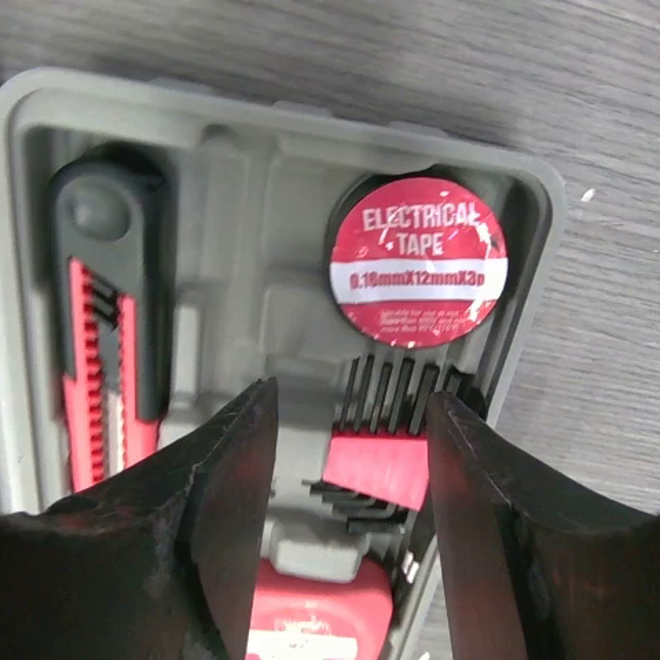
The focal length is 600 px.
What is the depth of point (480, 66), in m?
0.137
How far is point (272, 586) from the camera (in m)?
0.183
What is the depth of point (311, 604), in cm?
18.4
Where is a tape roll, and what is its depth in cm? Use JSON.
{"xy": [413, 261], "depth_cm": 13.7}
